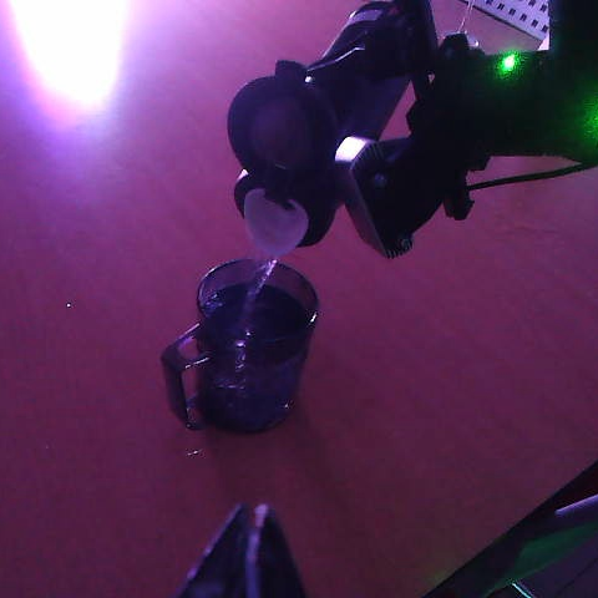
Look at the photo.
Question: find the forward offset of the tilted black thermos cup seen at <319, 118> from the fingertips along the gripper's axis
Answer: approx. 235 mm

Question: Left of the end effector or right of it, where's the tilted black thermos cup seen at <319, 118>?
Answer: right

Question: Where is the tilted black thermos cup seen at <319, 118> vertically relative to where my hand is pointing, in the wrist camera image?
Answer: 20 mm up

